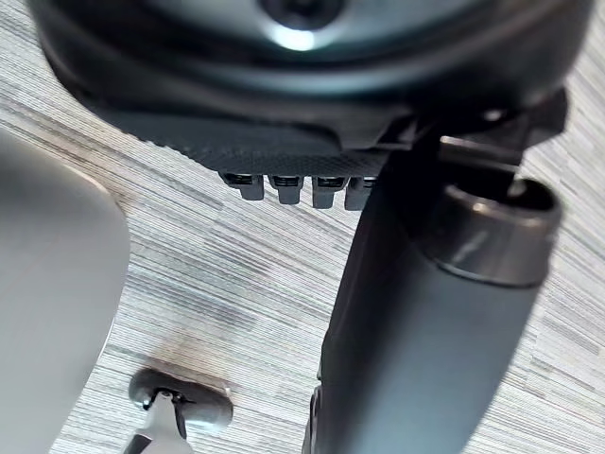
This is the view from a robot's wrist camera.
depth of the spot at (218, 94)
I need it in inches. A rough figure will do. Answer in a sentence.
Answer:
From where the picture was taken, the spot at (218, 94) is about 2 inches away.
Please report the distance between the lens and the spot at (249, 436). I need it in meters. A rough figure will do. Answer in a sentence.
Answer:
The estimated depth of the spot at (249, 436) from the camera is 0.56 meters.
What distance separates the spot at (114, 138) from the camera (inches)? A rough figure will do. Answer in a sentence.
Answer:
The camera is separated from the spot at (114, 138) by 19 inches.
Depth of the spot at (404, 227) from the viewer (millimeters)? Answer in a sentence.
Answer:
From the viewpoint of this photo, the spot at (404, 227) is 47 millimeters away.
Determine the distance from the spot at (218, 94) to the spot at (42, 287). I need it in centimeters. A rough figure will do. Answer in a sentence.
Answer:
The estimated distance from the spot at (42, 287) to the spot at (218, 94) is 18 centimeters.
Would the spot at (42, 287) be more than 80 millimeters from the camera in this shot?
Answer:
Yes
